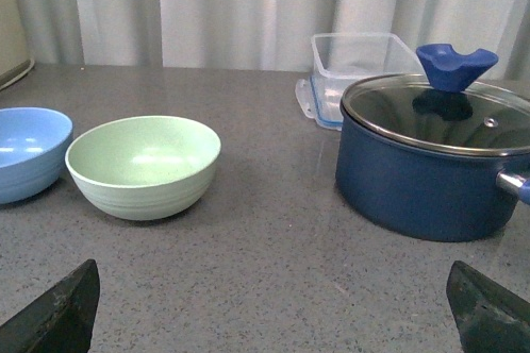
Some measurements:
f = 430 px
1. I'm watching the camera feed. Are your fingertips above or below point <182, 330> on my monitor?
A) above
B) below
A)
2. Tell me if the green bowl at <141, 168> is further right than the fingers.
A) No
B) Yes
A)
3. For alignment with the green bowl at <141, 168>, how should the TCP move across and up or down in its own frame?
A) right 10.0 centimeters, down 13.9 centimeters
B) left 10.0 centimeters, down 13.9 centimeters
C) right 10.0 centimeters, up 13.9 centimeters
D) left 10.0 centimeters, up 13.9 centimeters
B)
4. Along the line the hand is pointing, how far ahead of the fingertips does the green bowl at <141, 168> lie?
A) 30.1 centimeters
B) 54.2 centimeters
A)
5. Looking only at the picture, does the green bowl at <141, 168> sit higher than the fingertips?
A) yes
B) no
A)
